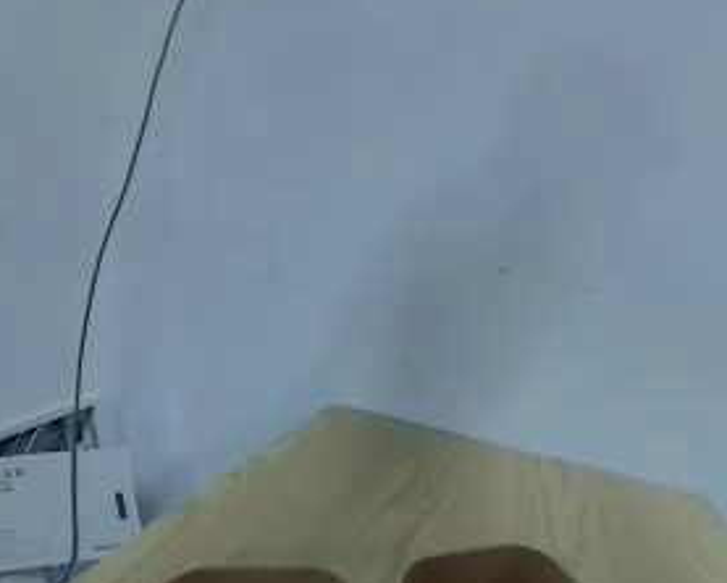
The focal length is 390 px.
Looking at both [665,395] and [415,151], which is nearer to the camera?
[665,395]

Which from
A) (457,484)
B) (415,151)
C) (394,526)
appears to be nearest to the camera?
(394,526)

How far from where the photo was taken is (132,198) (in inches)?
28.93

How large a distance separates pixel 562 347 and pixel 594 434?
136 mm

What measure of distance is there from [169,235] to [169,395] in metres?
0.29

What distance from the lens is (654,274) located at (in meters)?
0.44

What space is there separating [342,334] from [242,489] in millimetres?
296

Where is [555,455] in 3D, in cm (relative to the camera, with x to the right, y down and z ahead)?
(26.9, 22.4, 48.4)

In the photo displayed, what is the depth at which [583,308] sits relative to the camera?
47.8cm

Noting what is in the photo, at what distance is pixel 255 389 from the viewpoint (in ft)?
2.21

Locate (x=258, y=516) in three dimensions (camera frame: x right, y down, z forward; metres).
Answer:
(-0.101, 0.186, 0.314)

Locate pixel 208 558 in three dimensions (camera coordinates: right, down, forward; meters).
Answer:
(-0.129, 0.186, 0.256)

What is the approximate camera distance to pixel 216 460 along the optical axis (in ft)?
2.35

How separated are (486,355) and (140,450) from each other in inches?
26.30

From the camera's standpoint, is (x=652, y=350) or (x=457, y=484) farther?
(x=652, y=350)

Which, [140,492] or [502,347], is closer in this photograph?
[502,347]

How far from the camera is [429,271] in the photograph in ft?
1.84

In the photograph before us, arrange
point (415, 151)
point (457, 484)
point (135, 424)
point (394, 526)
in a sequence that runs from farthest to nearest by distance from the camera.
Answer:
point (135, 424), point (415, 151), point (457, 484), point (394, 526)

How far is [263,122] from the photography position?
26.03 inches

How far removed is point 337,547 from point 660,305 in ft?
1.60

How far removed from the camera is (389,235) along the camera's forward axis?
582mm

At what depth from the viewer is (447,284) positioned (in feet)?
1.80

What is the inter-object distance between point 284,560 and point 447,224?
0.45m
